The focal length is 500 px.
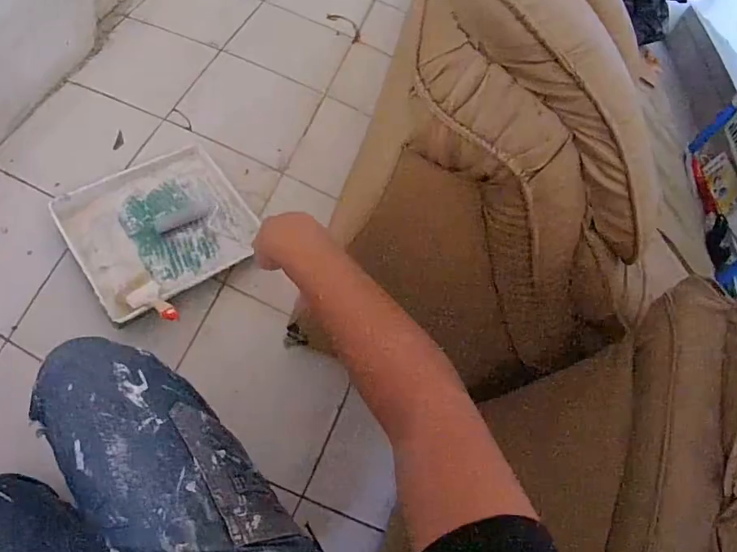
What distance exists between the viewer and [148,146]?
99.9cm

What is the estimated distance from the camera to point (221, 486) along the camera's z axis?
0.424 m

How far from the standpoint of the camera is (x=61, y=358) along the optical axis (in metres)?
0.428

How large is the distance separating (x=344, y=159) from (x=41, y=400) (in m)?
0.910

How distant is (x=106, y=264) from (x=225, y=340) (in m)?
0.269

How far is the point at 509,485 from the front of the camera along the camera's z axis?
30.7cm

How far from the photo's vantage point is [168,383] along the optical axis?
47.6 cm

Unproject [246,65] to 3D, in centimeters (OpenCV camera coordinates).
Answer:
(-29.6, -56.0, 121.8)

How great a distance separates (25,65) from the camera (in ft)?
2.682

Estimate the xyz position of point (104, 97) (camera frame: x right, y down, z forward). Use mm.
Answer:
(-605, -436, 1018)

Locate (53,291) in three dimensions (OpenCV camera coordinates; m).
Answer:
(-0.570, 0.030, 0.788)

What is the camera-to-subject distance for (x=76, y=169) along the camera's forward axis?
2.976ft

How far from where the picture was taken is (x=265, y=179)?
1055mm

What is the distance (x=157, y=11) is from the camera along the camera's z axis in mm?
1219
